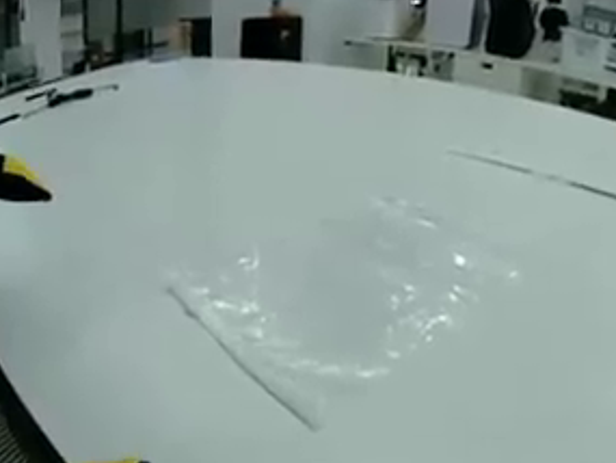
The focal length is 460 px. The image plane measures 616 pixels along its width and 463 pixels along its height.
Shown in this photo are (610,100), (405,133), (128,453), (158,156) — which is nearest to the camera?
(128,453)

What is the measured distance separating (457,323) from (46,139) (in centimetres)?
76.1

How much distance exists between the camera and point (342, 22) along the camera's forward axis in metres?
2.529

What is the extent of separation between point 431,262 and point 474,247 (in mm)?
51

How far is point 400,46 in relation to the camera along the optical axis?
225.8 cm

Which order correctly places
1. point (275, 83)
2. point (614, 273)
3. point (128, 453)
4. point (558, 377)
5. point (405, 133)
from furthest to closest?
point (275, 83) > point (405, 133) > point (614, 273) > point (558, 377) > point (128, 453)

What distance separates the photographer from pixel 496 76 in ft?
6.627

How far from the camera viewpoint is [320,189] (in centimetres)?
48.6

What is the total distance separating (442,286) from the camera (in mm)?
322

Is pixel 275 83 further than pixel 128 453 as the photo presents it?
Yes

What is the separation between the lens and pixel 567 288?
12.30 inches

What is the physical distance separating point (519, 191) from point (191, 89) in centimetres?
82.4

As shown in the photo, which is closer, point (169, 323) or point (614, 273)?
point (169, 323)

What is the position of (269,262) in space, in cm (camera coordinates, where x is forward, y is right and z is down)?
(35.5, -3.1, 2.4)

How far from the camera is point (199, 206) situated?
0.449 metres

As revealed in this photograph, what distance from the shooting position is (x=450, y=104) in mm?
931

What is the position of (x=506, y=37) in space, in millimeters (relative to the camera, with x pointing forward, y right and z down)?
(2026, 973, -1015)

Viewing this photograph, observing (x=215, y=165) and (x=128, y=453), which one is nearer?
(x=128, y=453)

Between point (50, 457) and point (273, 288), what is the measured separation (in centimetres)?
19.1

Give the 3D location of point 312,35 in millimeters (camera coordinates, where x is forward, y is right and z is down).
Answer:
(2431, -14, -1107)

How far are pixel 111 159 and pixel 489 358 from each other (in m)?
0.548

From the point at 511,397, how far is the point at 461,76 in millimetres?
2182

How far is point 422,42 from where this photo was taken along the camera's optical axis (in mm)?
2260
